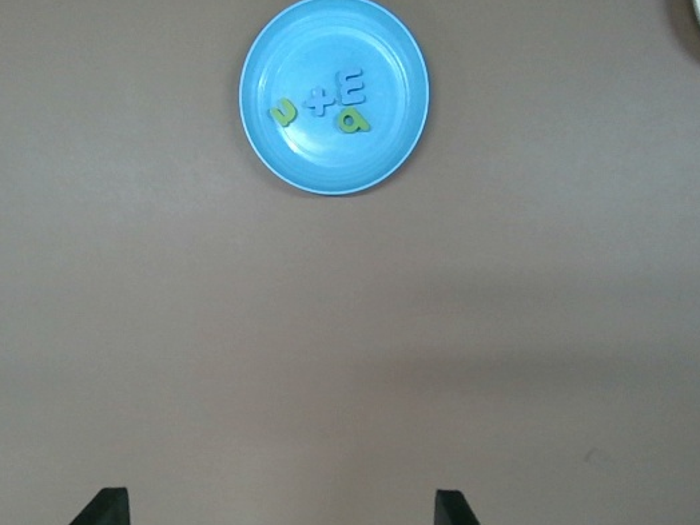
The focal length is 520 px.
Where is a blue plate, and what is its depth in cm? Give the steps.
Pixel: (334, 76)
Edges: (239, 96), (428, 96)
Apparent size = 428 - 239 = 189 px
True size ~ 19.9 cm
Depth = focal length * true size / apparent size = 520 * 19.9 / 189 = 54.8 cm
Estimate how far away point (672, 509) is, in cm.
64.5
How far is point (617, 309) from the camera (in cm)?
59.9
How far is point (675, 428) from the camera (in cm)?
62.5
